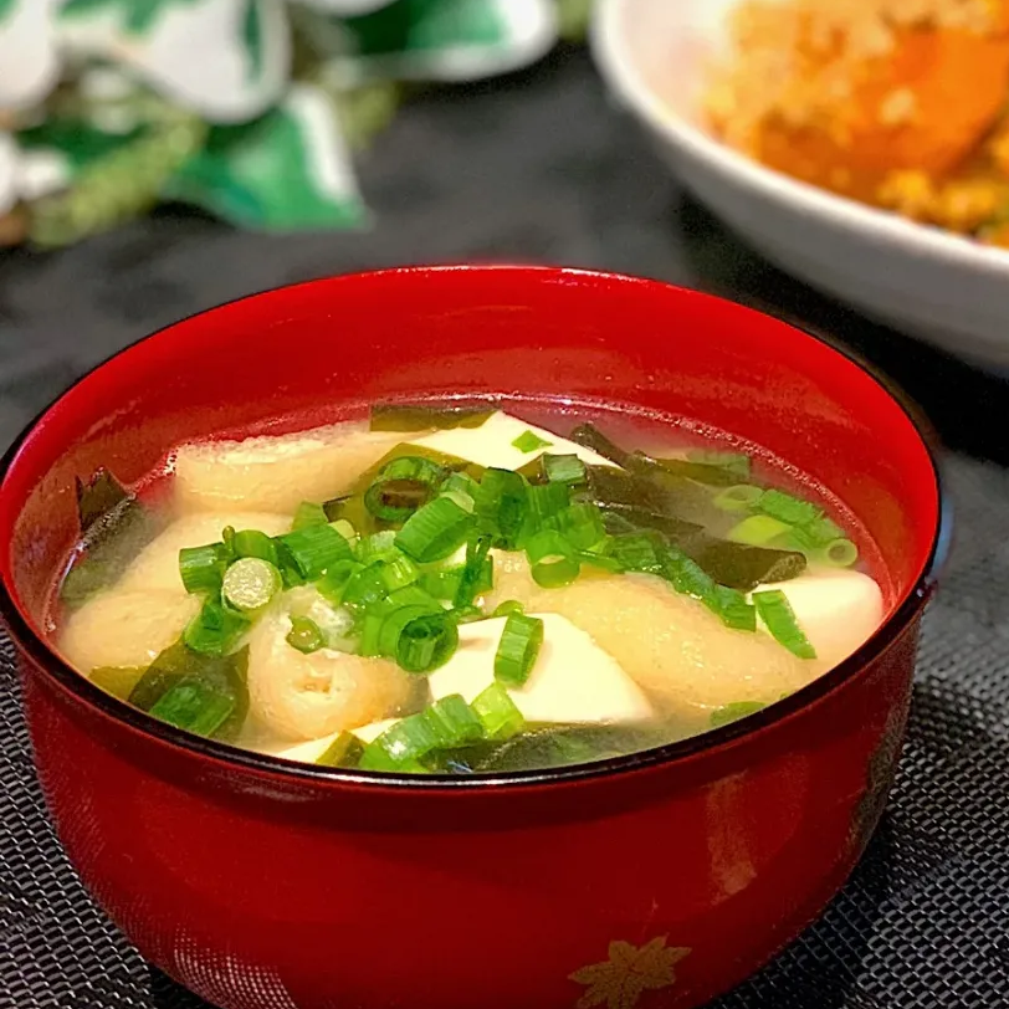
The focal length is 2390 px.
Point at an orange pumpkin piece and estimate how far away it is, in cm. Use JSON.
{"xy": [896, 114], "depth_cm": 39.9}
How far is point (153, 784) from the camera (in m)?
0.250
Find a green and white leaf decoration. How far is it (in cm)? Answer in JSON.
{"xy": [455, 26], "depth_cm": 56.1}
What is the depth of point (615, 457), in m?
0.315
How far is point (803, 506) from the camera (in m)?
0.304
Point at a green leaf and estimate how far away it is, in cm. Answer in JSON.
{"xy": [187, 21], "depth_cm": 49.9}
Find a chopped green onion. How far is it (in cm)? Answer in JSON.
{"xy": [194, 707], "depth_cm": 26.9}
